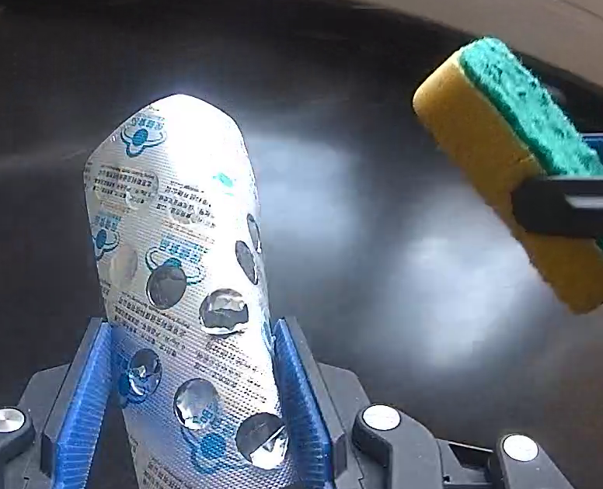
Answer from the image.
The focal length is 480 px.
Which has more distance from the camera: the surface at (220,272) or the surface at (298,192)?
surface at (298,192)
From the camera, how far is the surface at (558,453) in mm? No need to be exact.
256
Find the real distance, not the image one, between the surface at (287,433) and the surface at (288,397). In mm, please. No need to be exact.
8
What's the depth of the surface at (288,397) in this frame in mm? No need to be exact.
103
Kindly provide the distance between the surface at (220,272) and the surface at (558,453). In mm, please. No need to be exact.
272
Could you estimate how far the surface at (279,199) is from the camera in mm? No need to be exact.
323
Range to the surface at (162,410) in mm? No need to be exact.
101
